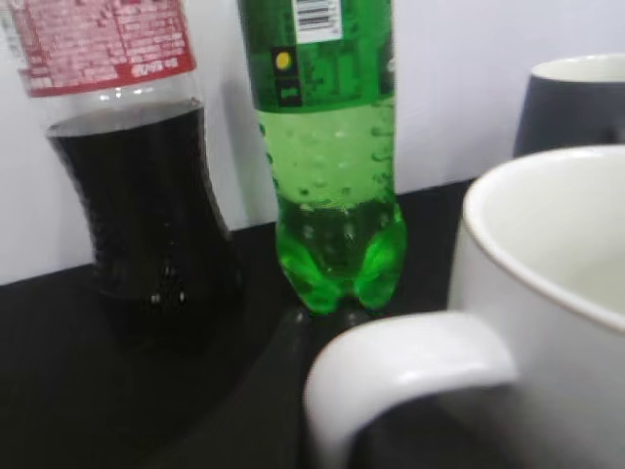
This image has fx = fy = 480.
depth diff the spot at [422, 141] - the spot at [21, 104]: 0.070 metres.
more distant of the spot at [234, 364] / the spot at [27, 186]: The spot at [27, 186].
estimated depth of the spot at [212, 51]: 0.267 metres.
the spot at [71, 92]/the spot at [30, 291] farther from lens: The spot at [30, 291].
